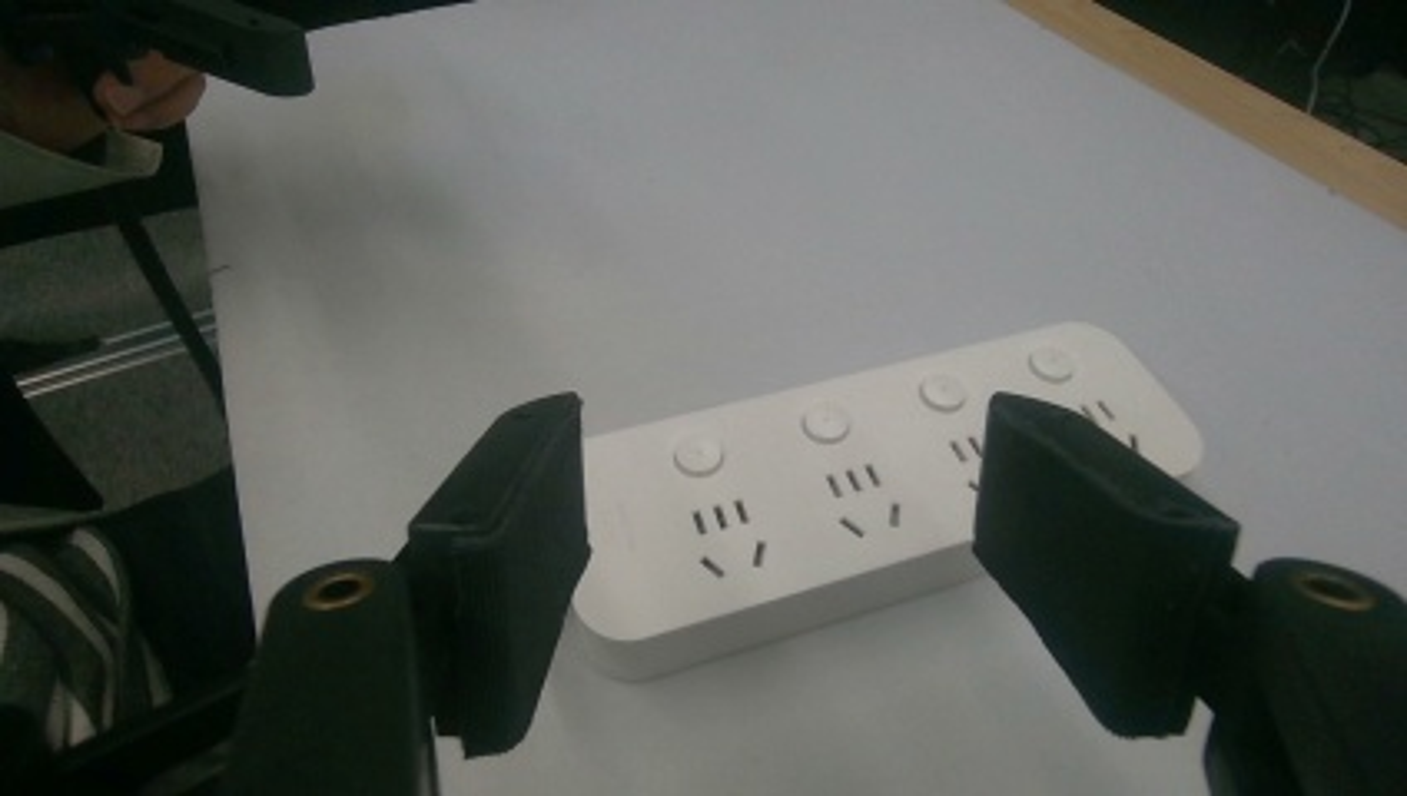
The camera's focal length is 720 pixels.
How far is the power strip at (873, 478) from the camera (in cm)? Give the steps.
True size ≈ 7.2 cm
Opposite edges: (842, 378), (909, 594)
Size in the image = √((909 - 842)² + (594 - 378)²) = 226 px
Distance = focal length · true size / size in the image = 720 · 7.2 / 226 = 22.9 cm
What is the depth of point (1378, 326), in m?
0.311
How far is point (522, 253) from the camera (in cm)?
32.9
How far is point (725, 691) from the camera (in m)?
0.212
